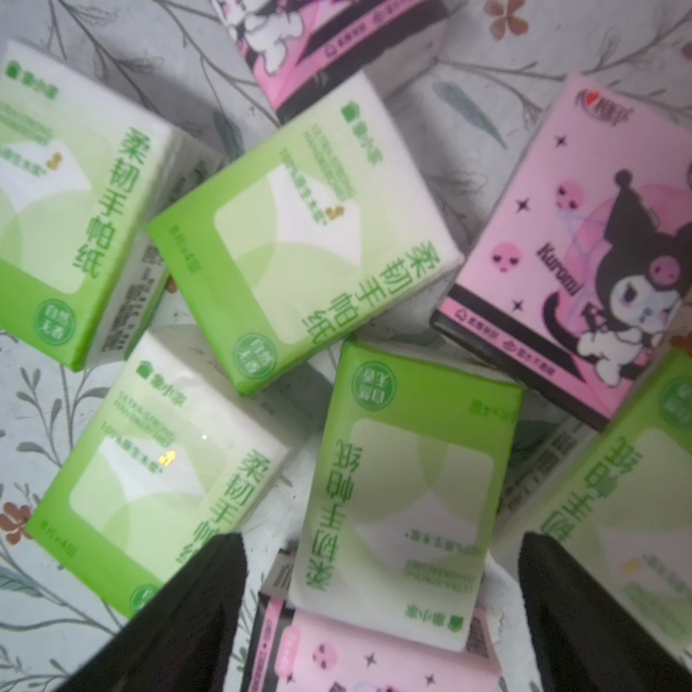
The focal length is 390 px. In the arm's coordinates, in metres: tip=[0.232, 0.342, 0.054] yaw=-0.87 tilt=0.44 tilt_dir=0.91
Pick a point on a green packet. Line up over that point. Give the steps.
Green packet: at (407, 478)
Where the gripper would land: (387, 535)
Offset right in the image: about 0.005 m
Offset up in the image: about 0.015 m
Image right, in the arm's axes = (cos(yaw), sin(yaw)) = (cos(-0.87), sin(-0.87)) = (0.645, -0.764)
Image up, in the arm's axes = (-sin(yaw), cos(yaw)) = (0.764, 0.645)
Move = offset right * image right + offset up * image up = 0.005 * (0.645, -0.764) + 0.015 * (0.764, 0.645) = (0.015, 0.006) m
Target = tip + move = (0.232, 0.342) + (0.015, 0.006) = (0.247, 0.348) m
Length of the move = sqrt(0.015^2 + 0.006^2) = 0.016 m
Lined up before the move (within 0.02 m)? 0.016 < 0.02, so yes
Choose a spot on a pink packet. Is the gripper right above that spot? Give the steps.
Pink packet: at (358, 665)
Where the gripper would land: (387, 535)
Offset right in the image: about -0.009 m
Offset up in the image: about -0.037 m
Image right, in the arm's axes = (cos(yaw), sin(yaw)) = (cos(-0.87), sin(-0.87)) = (0.645, -0.764)
Image up, in the arm's axes = (-sin(yaw), cos(yaw)) = (0.764, 0.645)
Move = offset right * image right + offset up * image up = -0.009 * (0.645, -0.764) + (-0.037) * (0.764, 0.645) = (-0.034, -0.017) m
Target = tip + move = (0.232, 0.342) + (-0.034, -0.017) = (0.198, 0.325) m
Length of the move = sqrt((-0.034)^2 + (-0.017)^2) = 0.038 m
Lined up (within 0.02 m)? 0.038 >= 0.02, so no
